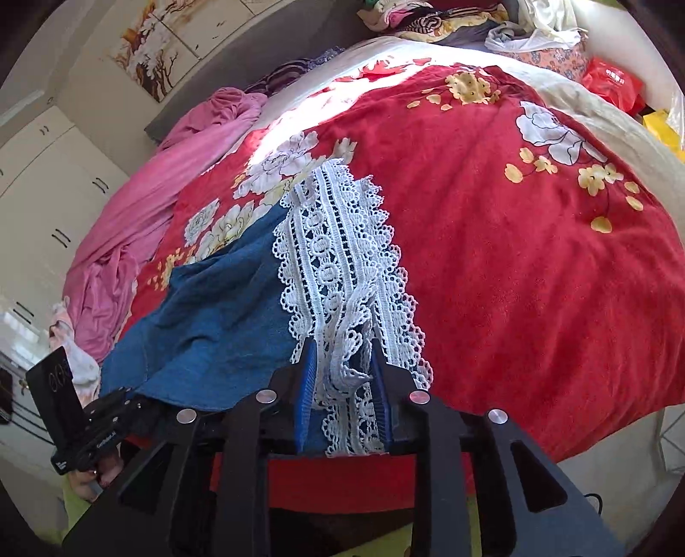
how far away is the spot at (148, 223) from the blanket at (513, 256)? ~958 mm.
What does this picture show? A gripper is at a blue cloth with white lace trim on a bed with a red floral cover, with pink fabric and white cabinets to the left.
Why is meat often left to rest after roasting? Resting helps the meat keep its juices when it is cut.
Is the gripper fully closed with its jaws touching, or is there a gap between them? There is a gap; partly open
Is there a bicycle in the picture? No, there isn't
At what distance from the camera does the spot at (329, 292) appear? ~166 mm.
